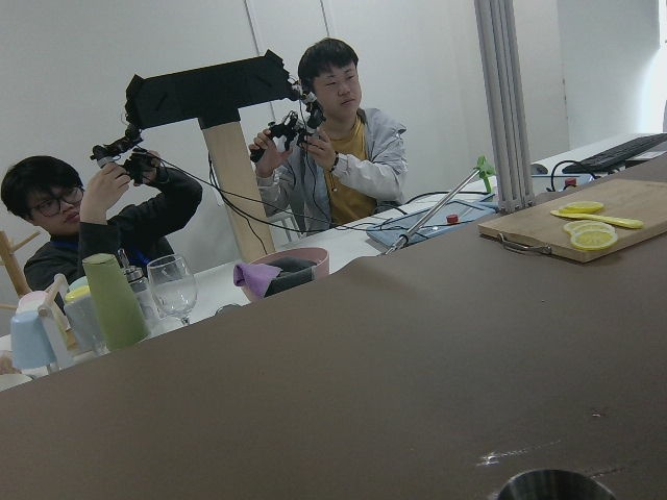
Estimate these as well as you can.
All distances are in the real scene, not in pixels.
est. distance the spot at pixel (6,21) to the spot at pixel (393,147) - 1784 mm
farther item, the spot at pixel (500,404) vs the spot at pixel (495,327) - The spot at pixel (495,327)
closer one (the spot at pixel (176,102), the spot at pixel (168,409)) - The spot at pixel (168,409)
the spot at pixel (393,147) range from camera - 1681 mm
